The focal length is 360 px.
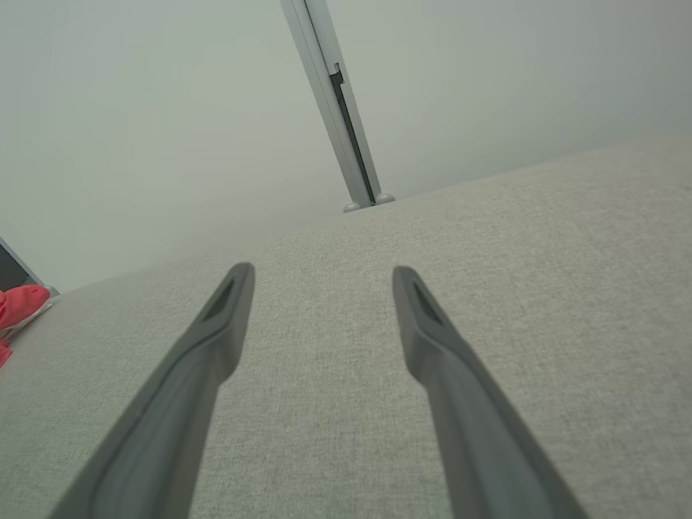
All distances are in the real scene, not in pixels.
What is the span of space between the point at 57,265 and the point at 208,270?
0.82 metres

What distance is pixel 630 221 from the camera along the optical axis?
256mm

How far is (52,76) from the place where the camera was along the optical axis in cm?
62.7

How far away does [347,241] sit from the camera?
364mm

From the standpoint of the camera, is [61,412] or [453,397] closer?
[453,397]

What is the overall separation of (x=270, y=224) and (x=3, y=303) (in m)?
0.47

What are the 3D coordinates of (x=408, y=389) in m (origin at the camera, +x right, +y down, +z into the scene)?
(0.035, 0.073, 0.201)

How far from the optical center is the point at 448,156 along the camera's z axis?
65.8cm

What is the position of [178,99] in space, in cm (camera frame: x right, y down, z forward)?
(-31.5, -30.1, 63.6)

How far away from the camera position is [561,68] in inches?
21.93

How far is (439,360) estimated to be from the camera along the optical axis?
0.252ft

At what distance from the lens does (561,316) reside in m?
0.21

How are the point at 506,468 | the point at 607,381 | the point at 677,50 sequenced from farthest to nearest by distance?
1. the point at 677,50
2. the point at 607,381
3. the point at 506,468

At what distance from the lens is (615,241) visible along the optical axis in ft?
0.80

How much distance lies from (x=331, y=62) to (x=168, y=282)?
44.3 cm

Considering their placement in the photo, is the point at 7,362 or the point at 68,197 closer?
the point at 7,362

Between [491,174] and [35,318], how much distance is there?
2.634ft

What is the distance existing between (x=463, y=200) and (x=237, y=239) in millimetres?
576

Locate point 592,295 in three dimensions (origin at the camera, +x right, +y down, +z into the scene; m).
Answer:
(0.147, 0.021, 0.214)

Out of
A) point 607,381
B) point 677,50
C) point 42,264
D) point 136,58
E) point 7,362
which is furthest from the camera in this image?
point 42,264

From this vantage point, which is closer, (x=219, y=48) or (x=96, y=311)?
(x=96, y=311)

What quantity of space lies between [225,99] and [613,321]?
65.5 centimetres

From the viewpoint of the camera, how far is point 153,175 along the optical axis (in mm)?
732
